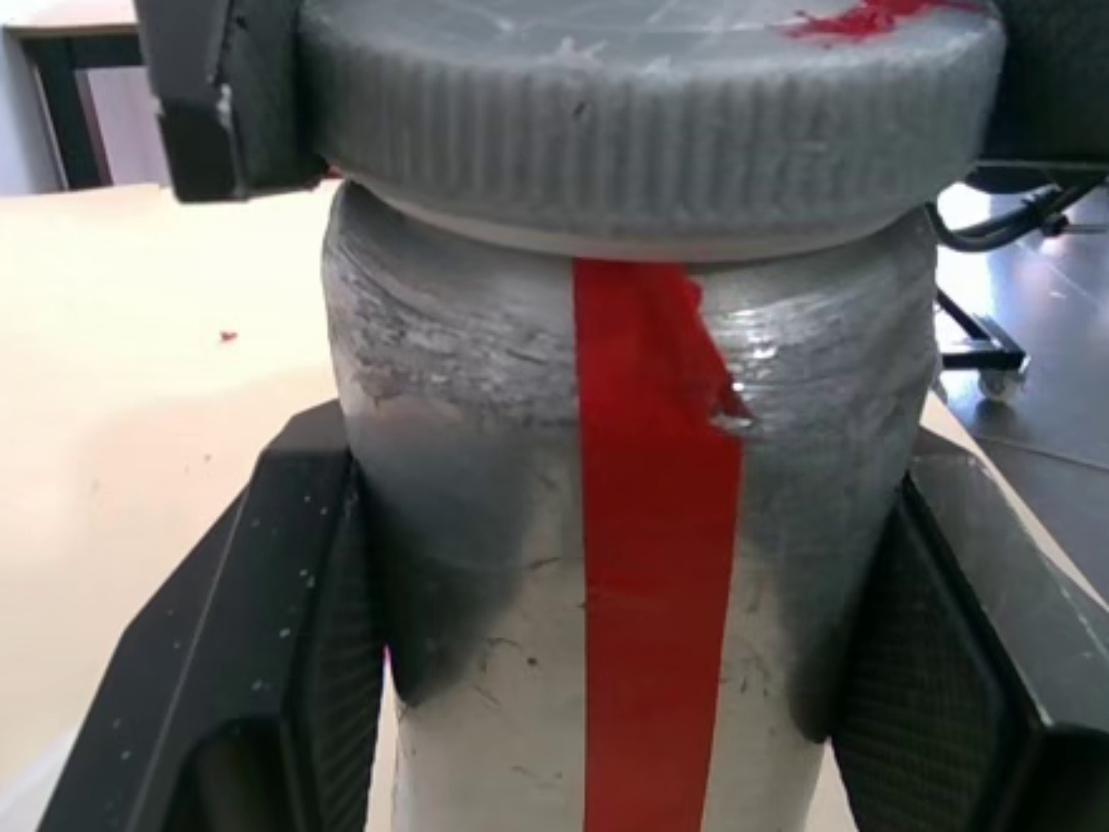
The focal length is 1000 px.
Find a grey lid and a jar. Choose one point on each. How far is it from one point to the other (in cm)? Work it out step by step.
Grey lid: pixel (651, 79), depth: about 5.4 cm
Jar: pixel (472, 785), depth: about 7.9 cm
Offset across the image: about 5.1 cm
Depth offset = 7.9 - 5.4 = 2.5 cm
Straight-line distance = sqrt(offset across the image^2 + depth offset^2) = sqrt(5.1^2 + 2.5^2) = 5.7 cm
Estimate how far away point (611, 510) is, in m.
0.063
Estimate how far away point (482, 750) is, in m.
0.077
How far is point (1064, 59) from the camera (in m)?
0.062
